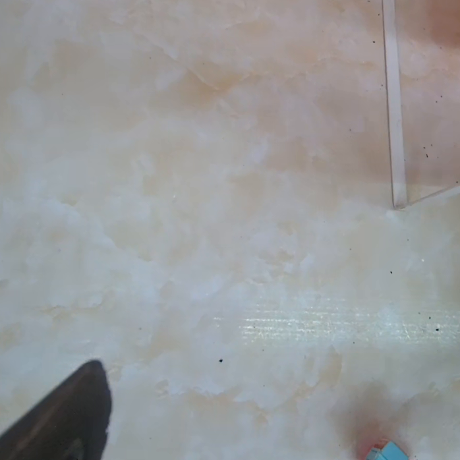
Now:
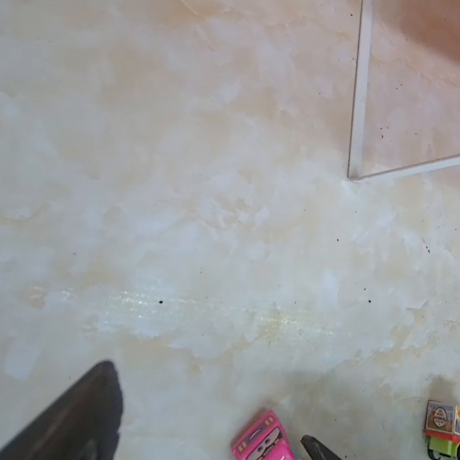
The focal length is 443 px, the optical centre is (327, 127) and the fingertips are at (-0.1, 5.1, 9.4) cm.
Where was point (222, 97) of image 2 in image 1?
[252, 159]
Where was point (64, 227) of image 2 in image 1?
[129, 306]
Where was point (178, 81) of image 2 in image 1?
[210, 155]
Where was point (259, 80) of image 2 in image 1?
[286, 134]
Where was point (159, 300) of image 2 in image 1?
[219, 359]
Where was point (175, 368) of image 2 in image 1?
[243, 420]
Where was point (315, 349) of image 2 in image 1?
[383, 386]
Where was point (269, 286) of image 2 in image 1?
[324, 330]
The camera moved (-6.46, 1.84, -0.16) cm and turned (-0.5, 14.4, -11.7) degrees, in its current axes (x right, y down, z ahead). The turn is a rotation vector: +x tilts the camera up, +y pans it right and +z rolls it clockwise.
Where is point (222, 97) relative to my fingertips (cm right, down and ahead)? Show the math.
Match in image 1: (252, 159)
Lens distortion: small
With the camera's turn undone = (252, 159) rotated by (0.5, -14.4, 11.7) degrees = (125, 128)
Shift in x = 125 − 222 = -97 px
Pixels from centre = 125 − 327 = -202 px
Depth = (focal length × move right − pixels from centre × move ahead) ÷ shift = (443 × (-6.46) − (-202) × (-0.16)) ÷ (-97) = (-2861.78 − 32.32) ÷ (-97) = -2894.1 ÷ (-97) = 29.8 cm
Right of the camera = (x − centre x) × depth ÷ focal length = (222 − 327) × 29.8 ÷ 443 = -7.1 cm
Down from the camera = (y − centre y) × depth ÷ focal length = (97 − 127) × 29.8 ÷ 443 = -2.0 cm
Offset = (right, down, depth) − fingertips = (-7.1, -2.0, 29.8) − (-0.1, 5.1, 9.4) = (-7.0, -7.1, 20.4) cm
Between the fingers? no
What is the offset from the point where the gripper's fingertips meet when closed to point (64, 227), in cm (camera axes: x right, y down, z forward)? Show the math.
Match in image 1: (129, 306)
Lens distortion: small
With the camera's turn undone = (129, 306) rotated by (0.5, -14.4, 11.7) degrees = (-64, 269)
Shift in x = -64 − 64 = -128 px
Pixels from centre = -64 − 327 = -391 px
Depth = (focal length × move right − pixels from centre × move ahead) ÷ shift = (443 × (-6.46) − (-391) × (-0.16)) ÷ (-128) = (-2861.78 − 62.56) ÷ (-128) = -2924.34 ÷ (-128) = 22.8 cm
Right of the camera ≈ -13.5 cm
Down from the camera ≈ 4.8 cm
Offset = (right, down, depth) − fingertips = (-13.5, 4.8, 22.8) − (-0.1, 5.1, 9.4) = (-13.4, -0.3, 13.4) cm
Between the fingers? no
